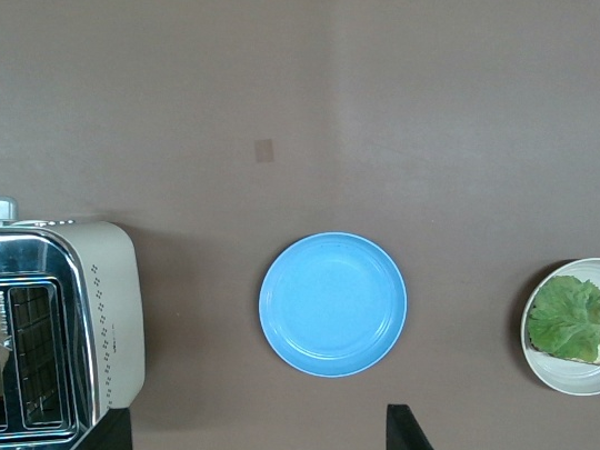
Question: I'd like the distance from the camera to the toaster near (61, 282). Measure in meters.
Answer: The camera is 0.400m from the toaster near (61, 282).

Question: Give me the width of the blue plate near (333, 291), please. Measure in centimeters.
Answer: Approximately 19.8cm.

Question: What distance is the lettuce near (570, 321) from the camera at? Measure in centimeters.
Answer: Around 57.9cm.

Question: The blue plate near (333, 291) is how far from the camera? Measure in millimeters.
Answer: That's 590mm.

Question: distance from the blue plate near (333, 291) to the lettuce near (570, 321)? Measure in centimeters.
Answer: Roughly 32.3cm.

